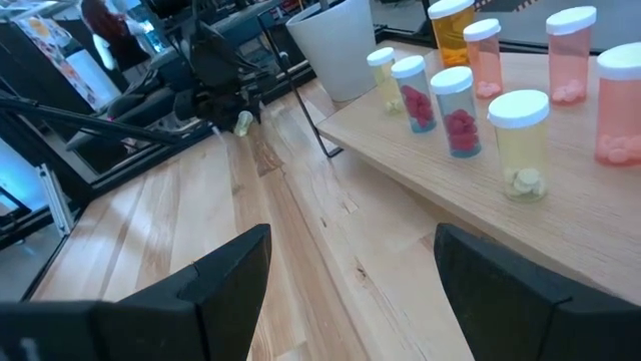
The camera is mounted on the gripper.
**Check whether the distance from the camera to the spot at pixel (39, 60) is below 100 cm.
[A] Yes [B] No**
B

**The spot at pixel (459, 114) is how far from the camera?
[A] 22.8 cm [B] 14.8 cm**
A

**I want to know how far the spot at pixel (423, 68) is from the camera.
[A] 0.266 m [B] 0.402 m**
A

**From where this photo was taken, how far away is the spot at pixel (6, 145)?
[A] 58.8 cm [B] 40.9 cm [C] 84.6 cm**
A

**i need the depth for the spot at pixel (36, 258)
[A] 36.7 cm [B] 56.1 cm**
B

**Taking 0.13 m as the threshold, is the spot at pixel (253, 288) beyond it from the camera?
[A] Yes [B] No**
B

